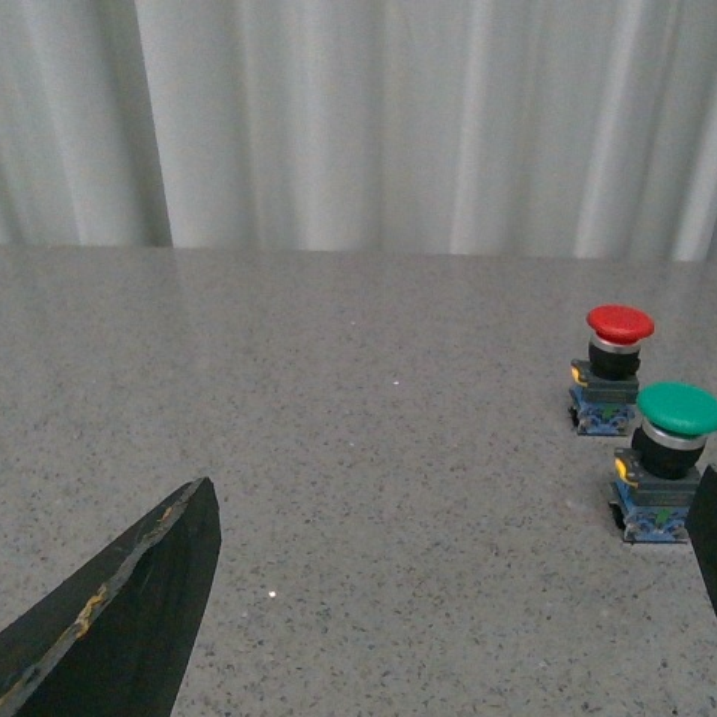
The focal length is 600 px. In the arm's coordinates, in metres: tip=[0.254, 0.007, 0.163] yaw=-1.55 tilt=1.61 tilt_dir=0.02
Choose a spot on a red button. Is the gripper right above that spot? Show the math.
Red button: at (619, 324)
Going straight down, the gripper lands: below the picture
Offset right in the picture ~ 0.123 m
Offset up in the picture ~ 0.232 m
Picture right, in the arm's axes = (cos(yaw), sin(yaw)) = (cos(-1.55), sin(-1.55)) = (0.021, -1.000)
Picture up, in the arm's axes = (-sin(yaw), cos(yaw)) = (1.000, 0.021)
Move = offset right * picture right + offset up * picture up = 0.123 * (0.021, -1.000) + 0.232 * (1.000, 0.021) = (0.235, -0.118) m
Goal = tip + move = (0.254, 0.007) + (0.235, -0.118) = (0.489, -0.111) m
Distance to move = sqrt(0.235**2 + (-0.118)**2) = 0.263 m
Lined up (within 0.02 m)? 0.263 >= 0.02, so no
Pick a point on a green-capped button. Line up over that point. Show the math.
Green-capped button: at (681, 410)
Going straight down, the gripper lands: below the picture
Offset right in the picture ~ 0.123 m
Offset up in the picture ~ 0.145 m
Picture right, in the arm's axes = (cos(yaw), sin(yaw)) = (cos(-1.55), sin(-1.55)) = (0.021, -1.000)
Picture up, in the arm's axes = (-sin(yaw), cos(yaw)) = (1.000, 0.021)
Move = offset right * picture right + offset up * picture up = 0.123 * (0.021, -1.000) + 0.145 * (1.000, 0.021) = (0.148, -0.120) m
Goal = tip + move = (0.254, 0.007) + (0.148, -0.120) = (0.402, -0.113) m
Distance to move = sqrt(0.148**2 + (-0.120)**2) = 0.191 m
Already lined up (within 0.02 m)? 0.191 >= 0.02, so no
